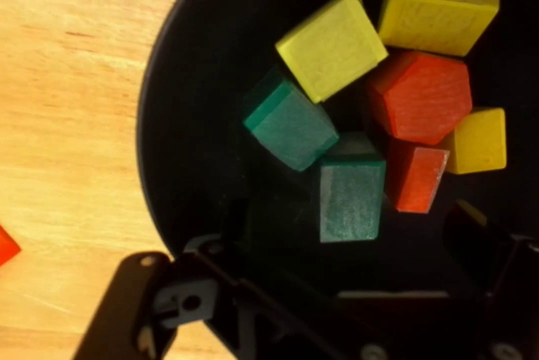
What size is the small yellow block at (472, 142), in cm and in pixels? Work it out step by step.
Physical size ≈ 2.6 cm
Edge pixels: (469, 114), (476, 172)
Size in pixels = sqrt((476 - 469)^2 + (172 - 114)^2) = 58 px
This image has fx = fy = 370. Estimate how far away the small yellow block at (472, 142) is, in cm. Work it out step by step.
Distance from the camera = focal length * physical size / size in pixels = 370 * 2.6 / 58 = 16.6 cm
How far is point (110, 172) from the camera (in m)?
0.192
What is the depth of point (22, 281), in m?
0.223
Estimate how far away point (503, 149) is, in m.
0.159
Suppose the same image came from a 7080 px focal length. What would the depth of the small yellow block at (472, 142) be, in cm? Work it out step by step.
Distance from the camera = focal length * physical size / size in pixels = 7080 * 2.6 / 58 = 317.4 cm
